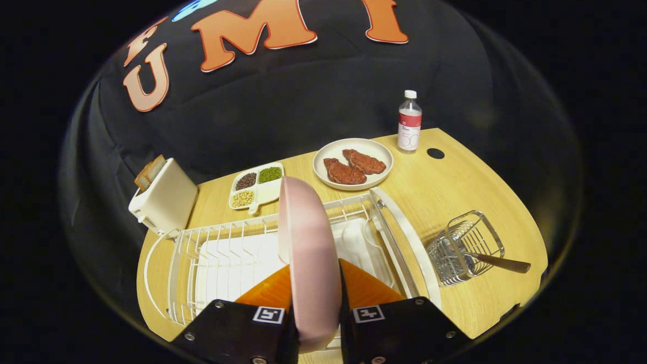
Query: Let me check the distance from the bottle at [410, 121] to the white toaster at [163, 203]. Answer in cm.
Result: 63.1 cm
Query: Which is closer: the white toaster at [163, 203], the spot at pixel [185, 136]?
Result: the white toaster at [163, 203]
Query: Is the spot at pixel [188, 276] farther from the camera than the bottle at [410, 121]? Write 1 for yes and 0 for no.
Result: 0
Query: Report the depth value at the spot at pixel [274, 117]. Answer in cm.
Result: 51.2 cm
